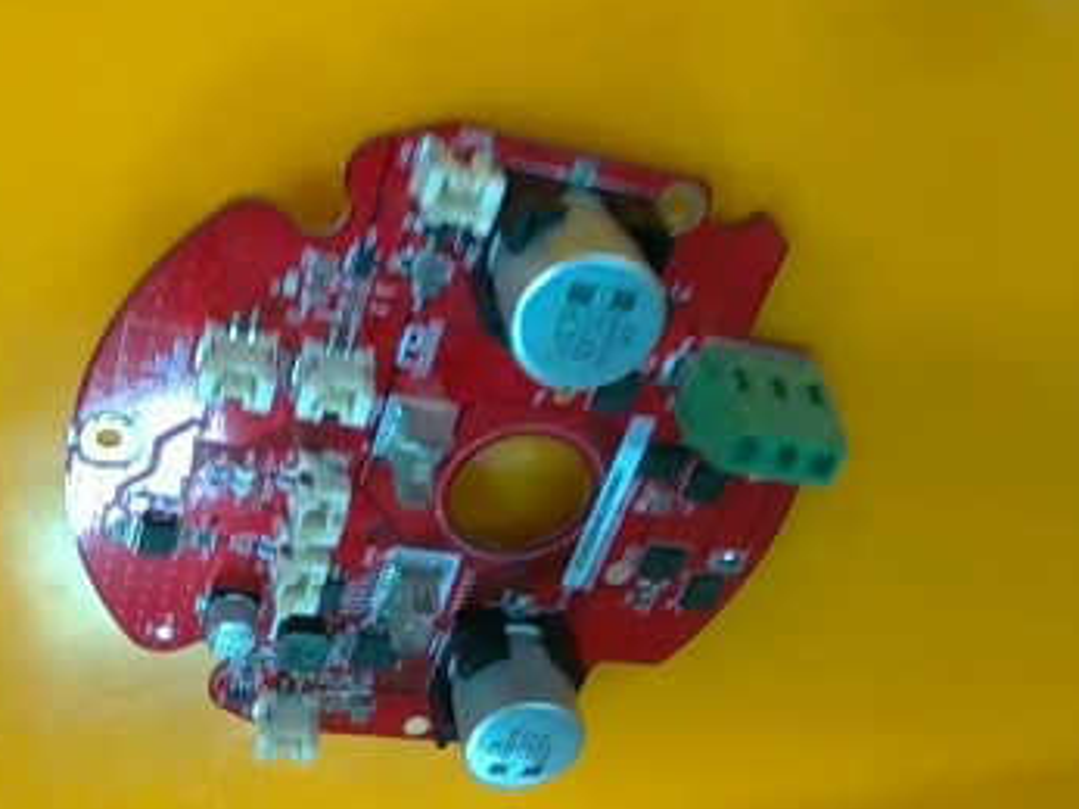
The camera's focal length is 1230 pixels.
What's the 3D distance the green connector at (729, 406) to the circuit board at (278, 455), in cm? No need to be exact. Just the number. 5
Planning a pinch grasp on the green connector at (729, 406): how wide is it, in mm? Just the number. 19
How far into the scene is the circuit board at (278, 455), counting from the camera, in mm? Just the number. 143
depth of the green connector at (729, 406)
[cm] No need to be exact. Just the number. 14
